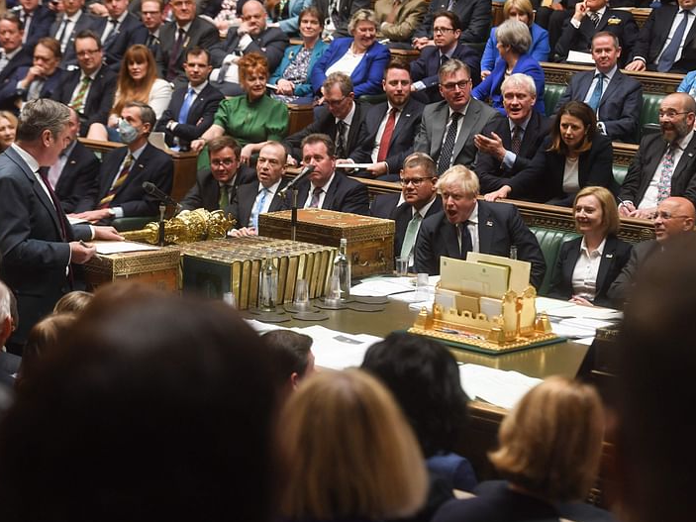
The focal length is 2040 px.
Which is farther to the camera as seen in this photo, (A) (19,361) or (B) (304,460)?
(A) (19,361)

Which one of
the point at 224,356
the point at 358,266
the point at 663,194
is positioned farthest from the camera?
the point at 663,194

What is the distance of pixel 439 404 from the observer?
4.74 m

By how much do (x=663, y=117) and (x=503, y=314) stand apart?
4.85m

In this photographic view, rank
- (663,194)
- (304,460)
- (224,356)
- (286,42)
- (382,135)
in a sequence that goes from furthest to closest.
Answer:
(286,42)
(382,135)
(663,194)
(304,460)
(224,356)

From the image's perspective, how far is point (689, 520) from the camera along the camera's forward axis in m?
1.10

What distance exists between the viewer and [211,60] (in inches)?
713

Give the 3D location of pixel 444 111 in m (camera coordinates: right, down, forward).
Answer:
(0.64, -1.00, 13.63)

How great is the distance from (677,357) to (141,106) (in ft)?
42.3

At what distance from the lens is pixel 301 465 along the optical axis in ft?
10.7

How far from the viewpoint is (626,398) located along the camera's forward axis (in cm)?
115

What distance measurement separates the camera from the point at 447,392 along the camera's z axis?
4.77 meters

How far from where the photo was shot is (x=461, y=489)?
4.68 metres

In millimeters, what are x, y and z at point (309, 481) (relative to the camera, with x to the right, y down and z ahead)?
(-61, 351, 3249)

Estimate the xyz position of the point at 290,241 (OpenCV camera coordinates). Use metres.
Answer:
(-0.27, -0.09, 9.63)

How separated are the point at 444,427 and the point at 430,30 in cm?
1282

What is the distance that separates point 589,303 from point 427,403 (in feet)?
15.1

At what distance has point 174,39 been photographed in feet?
60.7

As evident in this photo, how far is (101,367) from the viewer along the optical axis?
1363 millimetres

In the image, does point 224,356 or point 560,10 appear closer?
point 224,356

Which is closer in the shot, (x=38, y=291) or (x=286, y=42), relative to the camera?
(x=38, y=291)

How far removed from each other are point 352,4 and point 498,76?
4105 mm

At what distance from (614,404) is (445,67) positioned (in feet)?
40.3
